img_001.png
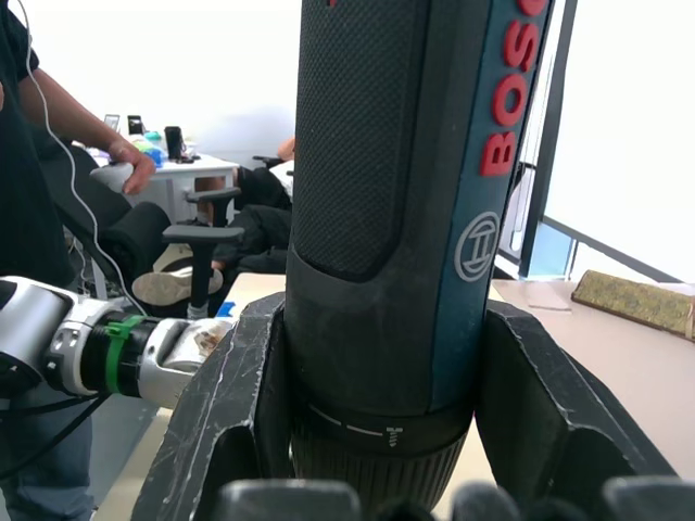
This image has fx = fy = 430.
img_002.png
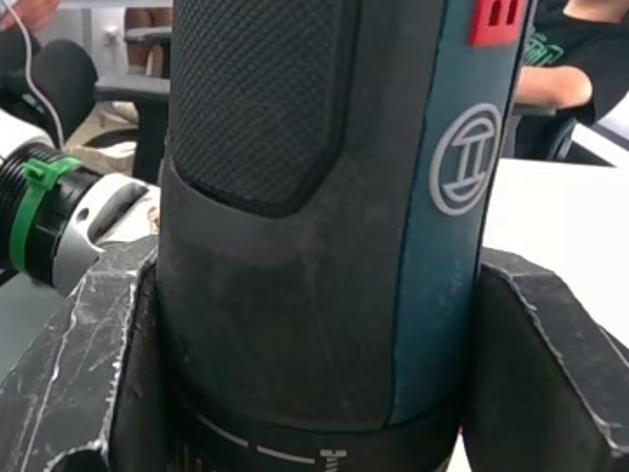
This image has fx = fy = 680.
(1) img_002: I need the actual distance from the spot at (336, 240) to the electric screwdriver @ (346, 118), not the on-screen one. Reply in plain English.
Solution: Straight line: 1.2 centimetres.
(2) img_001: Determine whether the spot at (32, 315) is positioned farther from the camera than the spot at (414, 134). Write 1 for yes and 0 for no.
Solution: 1
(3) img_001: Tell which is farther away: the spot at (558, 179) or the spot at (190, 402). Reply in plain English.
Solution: The spot at (558, 179), it's more distant.
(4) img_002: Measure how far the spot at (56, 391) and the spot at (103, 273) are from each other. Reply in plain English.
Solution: My estimate is 2.1 centimetres.
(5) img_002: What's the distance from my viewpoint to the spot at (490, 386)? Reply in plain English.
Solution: I'd say 8.0 centimetres.
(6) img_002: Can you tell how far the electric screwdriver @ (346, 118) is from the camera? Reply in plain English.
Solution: About 6.0 centimetres.
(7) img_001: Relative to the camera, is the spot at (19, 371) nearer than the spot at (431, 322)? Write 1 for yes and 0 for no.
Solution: 0
